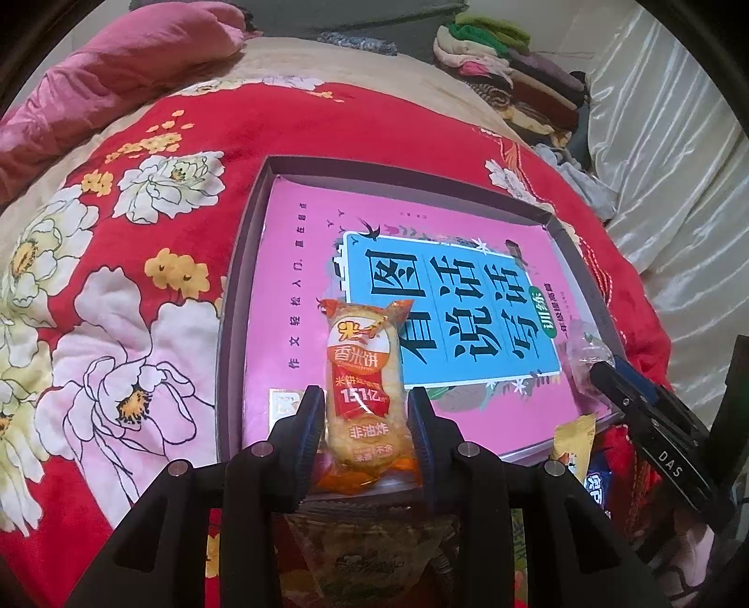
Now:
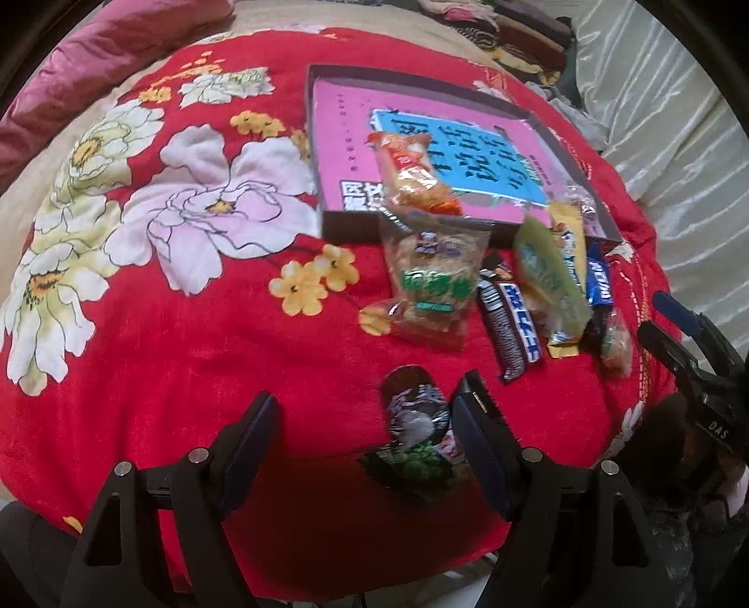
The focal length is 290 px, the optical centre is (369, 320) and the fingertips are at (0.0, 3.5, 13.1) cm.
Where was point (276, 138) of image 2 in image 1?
[197, 302]
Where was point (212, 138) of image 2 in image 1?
[128, 289]
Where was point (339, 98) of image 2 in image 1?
[301, 212]
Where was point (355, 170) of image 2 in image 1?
[295, 365]
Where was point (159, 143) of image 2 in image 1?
[75, 285]
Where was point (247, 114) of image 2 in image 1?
[164, 258]
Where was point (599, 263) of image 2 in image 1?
[599, 473]
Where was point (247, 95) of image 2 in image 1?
[178, 210]
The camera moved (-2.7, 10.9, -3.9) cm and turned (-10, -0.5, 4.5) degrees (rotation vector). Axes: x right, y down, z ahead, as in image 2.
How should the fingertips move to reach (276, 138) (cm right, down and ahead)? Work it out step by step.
Same point in image 1: (197, 302)
Lens distortion: too large to triangulate
Estimated depth ~ 17.7 cm
Right of the camera ~ -6.9 cm
Down from the camera ~ -13.6 cm
From the fingertips = (right, down, depth) - fingertips = (-6.9, -13.6, 17.7) - (0.0, 3.5, 13.1) = (-6.9, -17.1, 4.6) cm
Between the fingers? no
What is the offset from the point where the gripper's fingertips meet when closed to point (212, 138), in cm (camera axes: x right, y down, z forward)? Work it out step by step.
Same point in image 1: (128, 289)
Lens distortion: too large to triangulate
Estimated depth ~ 16.4 cm
Right of the camera ~ -11.9 cm
Down from the camera ~ -13.8 cm
From the fingertips = (right, down, depth) - fingertips = (-11.9, -13.8, 16.4) - (0.0, 3.5, 13.1) = (-11.9, -17.3, 3.3) cm
Between the fingers? no
